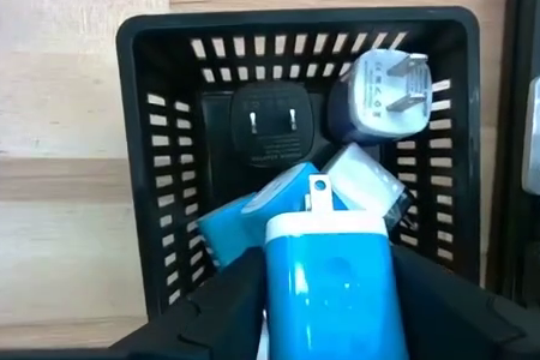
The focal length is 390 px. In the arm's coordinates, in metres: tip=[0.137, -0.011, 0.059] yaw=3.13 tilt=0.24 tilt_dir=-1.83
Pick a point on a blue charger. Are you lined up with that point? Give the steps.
Blue charger: at (334, 293)
Spot straight below the gripper: (334, 268)
Offset right in the image ~ -0.003 m
Offset up in the image ~ -0.001 m
Image right, in the arm's axes = (cos(yaw), sin(yaw)) = (cos(3.13), sin(3.13)) = (-1.000, 0.012)
Image up, in the arm's axes = (-sin(yaw), cos(yaw)) = (-0.012, -1.000)
Move = offset right * image right + offset up * image up = -0.003 * (-1.000, 0.012) + (-0.001) * (-0.012, -1.000) = (0.003, 0.001) m
Target = tip + move = (0.137, -0.011) + (0.003, 0.001) = (0.140, -0.010) m
Length of the move = sqrt(0.003**2 + 0.001**2) = 0.003 m
Lined up (within 0.02 m)? 0.003 < 0.02, so yes
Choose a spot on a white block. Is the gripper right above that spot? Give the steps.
White block: at (366, 185)
Spot straight below the gripper: (334, 268)
Offset right in the image ~ 0.019 m
Offset up in the image ~ 0.019 m
Image right, in the arm's axes = (cos(yaw), sin(yaw)) = (cos(3.13), sin(3.13)) = (-1.000, 0.012)
Image up, in the arm's axes = (-sin(yaw), cos(yaw)) = (-0.012, -1.000)
Move = offset right * image right + offset up * image up = 0.019 * (-1.000, 0.012) + 0.019 * (-0.012, -1.000) = (-0.019, -0.019) m
Target = tip + move = (0.137, -0.011) + (-0.019, -0.019) = (0.118, -0.030) m
Length of the move = sqrt((-0.019)**2 + (-0.019)**2) = 0.027 m
Lined up (within 0.02 m)? 0.027 >= 0.02, so no
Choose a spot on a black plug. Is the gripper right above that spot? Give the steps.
Black plug: at (270, 124)
Spot straight below the gripper: (334, 268)
Offset right in the image ~ -0.018 m
Offset up in the image ~ 0.043 m
Image right, in the arm's axes = (cos(yaw), sin(yaw)) = (cos(3.13), sin(3.13)) = (-1.000, 0.012)
Image up, in the arm's axes = (-sin(yaw), cos(yaw)) = (-0.012, -1.000)
Move = offset right * image right + offset up * image up = -0.018 * (-1.000, 0.012) + 0.043 * (-0.012, -1.000) = (0.017, -0.043) m
Target = tip + move = (0.137, -0.011) + (0.017, -0.043) = (0.154, -0.054) m
Length of the move = sqrt(0.017**2 + (-0.043)**2) = 0.046 m
Lined up (within 0.02 m)? 0.046 >= 0.02, so no
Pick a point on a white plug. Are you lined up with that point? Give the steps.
White plug: at (383, 90)
Spot straight below the gripper: (334, 268)
Offset right in the image ~ 0.022 m
Offset up in the image ~ 0.054 m
Image right, in the arm's axes = (cos(yaw), sin(yaw)) = (cos(3.13), sin(3.13)) = (-1.000, 0.012)
Image up, in the arm's axes = (-sin(yaw), cos(yaw)) = (-0.012, -1.000)
Move = offset right * image right + offset up * image up = 0.022 * (-1.000, 0.012) + 0.054 * (-0.012, -1.000) = (-0.023, -0.054) m
Target = tip + move = (0.137, -0.011) + (-0.023, -0.054) = (0.114, -0.065) m
Length of the move = sqrt((-0.023)**2 + (-0.054)**2) = 0.059 m
Lined up (within 0.02 m)? 0.059 >= 0.02, so no
